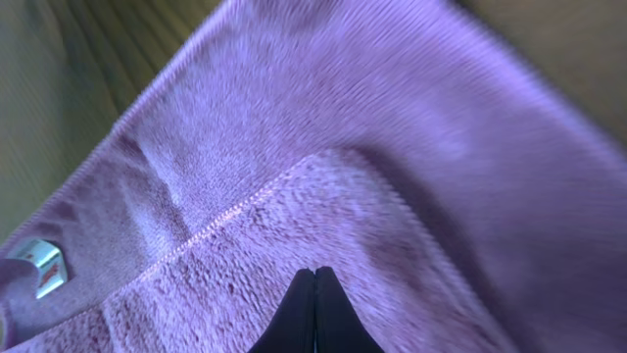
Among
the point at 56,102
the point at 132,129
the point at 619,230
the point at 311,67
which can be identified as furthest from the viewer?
the point at 56,102

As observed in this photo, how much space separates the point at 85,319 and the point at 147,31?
15.6cm

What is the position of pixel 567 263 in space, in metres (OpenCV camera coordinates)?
(0.086, 0.029, 0.105)

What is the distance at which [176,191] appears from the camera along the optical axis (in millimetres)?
158

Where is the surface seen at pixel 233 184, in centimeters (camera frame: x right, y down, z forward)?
(-3.6, 0.5, 14.8)

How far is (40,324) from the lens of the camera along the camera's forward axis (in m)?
0.193

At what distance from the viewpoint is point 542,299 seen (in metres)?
0.107

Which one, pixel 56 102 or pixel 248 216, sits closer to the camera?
pixel 248 216

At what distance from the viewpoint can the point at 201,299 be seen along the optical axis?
0.475ft

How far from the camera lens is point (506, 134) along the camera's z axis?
0.111 meters

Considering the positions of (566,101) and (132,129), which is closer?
(566,101)

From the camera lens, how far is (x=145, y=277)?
15.7cm

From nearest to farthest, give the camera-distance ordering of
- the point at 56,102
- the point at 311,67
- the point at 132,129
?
the point at 311,67 → the point at 132,129 → the point at 56,102

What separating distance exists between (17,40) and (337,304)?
263mm

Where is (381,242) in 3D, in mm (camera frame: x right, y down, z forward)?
(27, 26, 121)

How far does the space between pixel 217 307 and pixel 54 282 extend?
115 mm

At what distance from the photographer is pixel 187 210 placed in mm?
156

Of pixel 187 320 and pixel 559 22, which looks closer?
pixel 559 22

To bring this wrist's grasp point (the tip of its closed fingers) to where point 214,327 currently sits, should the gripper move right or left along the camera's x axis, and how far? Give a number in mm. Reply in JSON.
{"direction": "left", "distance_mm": 43}

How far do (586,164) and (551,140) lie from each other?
0.013m

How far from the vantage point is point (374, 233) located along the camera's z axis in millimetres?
121

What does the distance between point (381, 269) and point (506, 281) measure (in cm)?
4.3

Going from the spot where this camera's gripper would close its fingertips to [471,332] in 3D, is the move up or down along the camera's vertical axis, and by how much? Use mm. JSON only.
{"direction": "down", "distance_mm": 21}

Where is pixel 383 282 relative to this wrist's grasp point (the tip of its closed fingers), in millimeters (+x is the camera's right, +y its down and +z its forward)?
(28, 6, 25)

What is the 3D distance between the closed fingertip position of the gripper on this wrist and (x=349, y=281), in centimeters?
3.3

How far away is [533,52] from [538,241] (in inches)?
2.57

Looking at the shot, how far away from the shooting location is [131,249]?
6.67 inches
